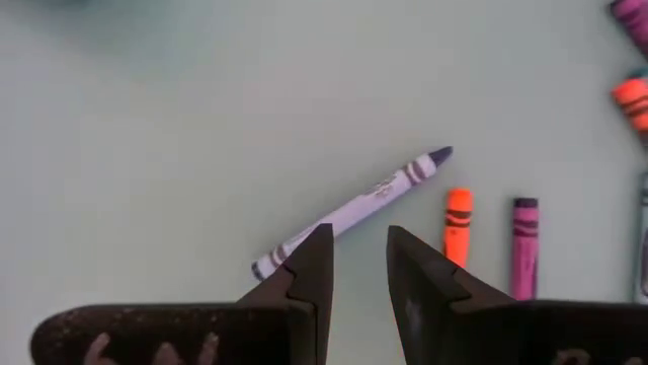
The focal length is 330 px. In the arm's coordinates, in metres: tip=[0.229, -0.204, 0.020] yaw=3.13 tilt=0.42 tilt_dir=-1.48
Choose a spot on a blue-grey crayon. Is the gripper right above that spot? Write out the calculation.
Blue-grey crayon: at (348, 212)
Spot straight below the gripper: (357, 232)
Error right in the picture: about -0.004 m
Error up in the picture: about 0.009 m
Picture right, in the arm's axes = (cos(yaw), sin(yaw)) = (cos(3.13), sin(3.13)) = (-1.000, 0.012)
Picture up, in the arm's axes = (-sin(yaw), cos(yaw)) = (-0.012, -1.000)
Move = error right * picture right + error up * picture up = -0.004 * (-1.000, 0.012) + 0.009 * (-0.012, -1.000) = (0.004, -0.009) m
Target = tip + move = (0.229, -0.204) + (0.004, -0.009) = (0.233, -0.213) m
Distance to move = sqrt(0.004^2 + (-0.009)^2) = 0.010 m
Lined up (within 0.02 m)? 0.010 < 0.02, so yes
